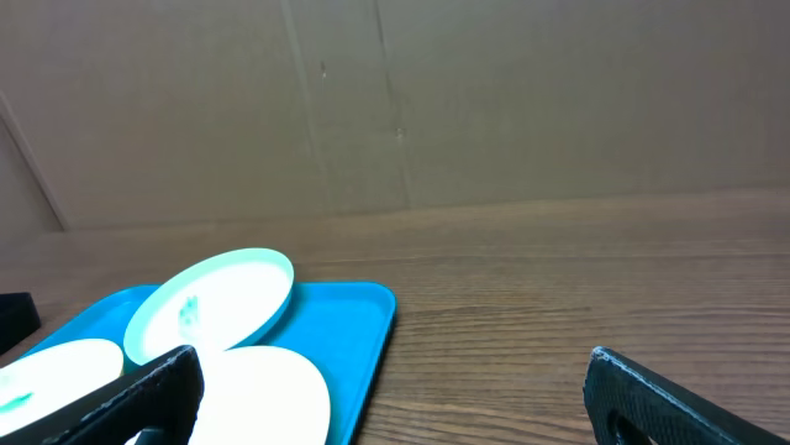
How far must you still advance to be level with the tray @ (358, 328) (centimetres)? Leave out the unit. 24.8
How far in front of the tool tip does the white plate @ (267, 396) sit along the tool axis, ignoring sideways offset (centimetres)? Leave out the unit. 17.0
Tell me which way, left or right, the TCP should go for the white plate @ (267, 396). left
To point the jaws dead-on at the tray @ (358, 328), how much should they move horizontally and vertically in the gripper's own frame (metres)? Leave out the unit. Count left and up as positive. (0.035, -0.192)
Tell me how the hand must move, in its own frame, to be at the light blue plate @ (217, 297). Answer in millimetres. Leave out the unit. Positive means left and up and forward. (213, -214, 329)
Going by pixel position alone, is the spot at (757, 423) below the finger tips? Yes
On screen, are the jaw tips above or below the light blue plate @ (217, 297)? Below
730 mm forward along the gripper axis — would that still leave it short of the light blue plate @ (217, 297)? No
